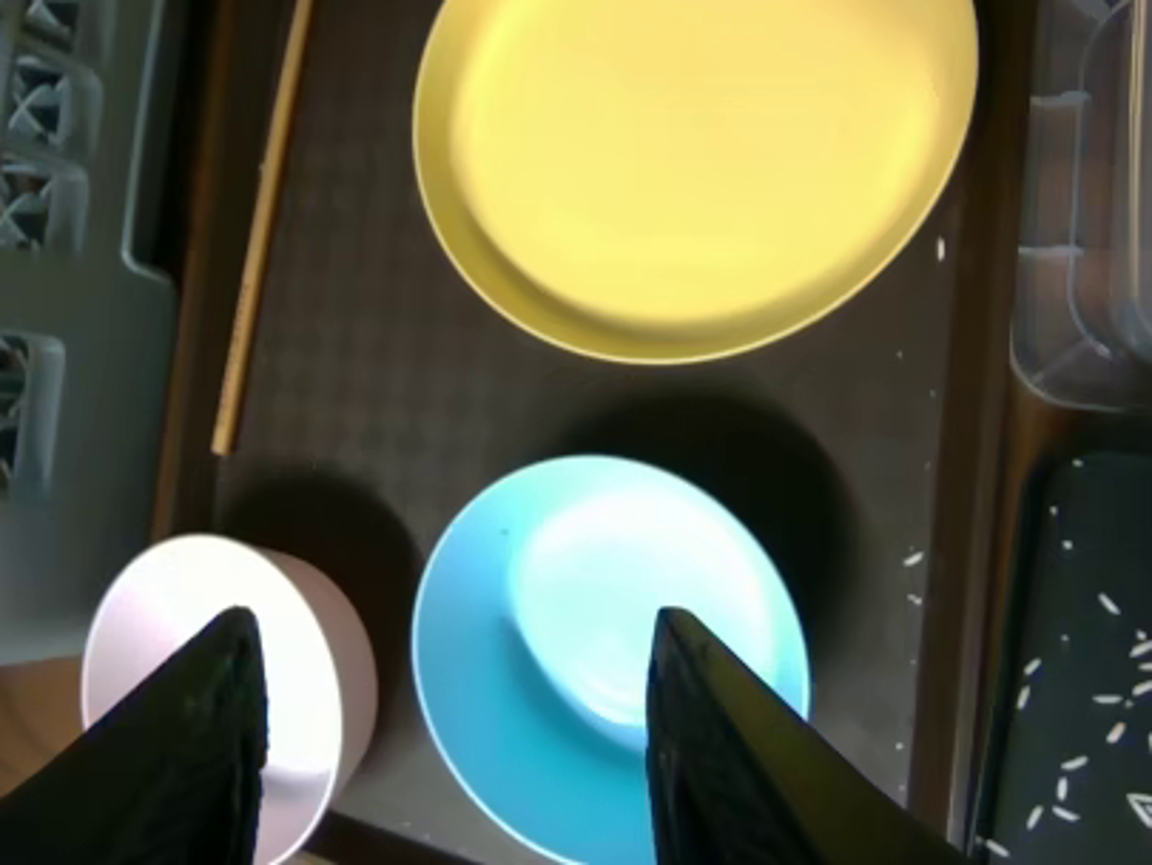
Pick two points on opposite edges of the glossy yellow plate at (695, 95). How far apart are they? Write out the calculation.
Physical size ≈ 18.4 cm
Edge pixels: (416, 102), (971, 102)
Size in pixels = 971 − 416 = 555 px
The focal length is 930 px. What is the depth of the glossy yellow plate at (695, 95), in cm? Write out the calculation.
Distance from the camera = focal length × physical size ÷ size in pixels = 930 × 18.4 ÷ 555 = 30.8 cm
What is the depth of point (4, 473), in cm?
35.6
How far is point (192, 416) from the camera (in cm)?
40.1
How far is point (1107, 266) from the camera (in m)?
0.261
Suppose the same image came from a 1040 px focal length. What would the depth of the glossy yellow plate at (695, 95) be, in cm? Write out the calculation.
Distance from the camera = focal length × physical size ÷ size in pixels = 1040 × 18.4 ÷ 555 = 34.5 cm
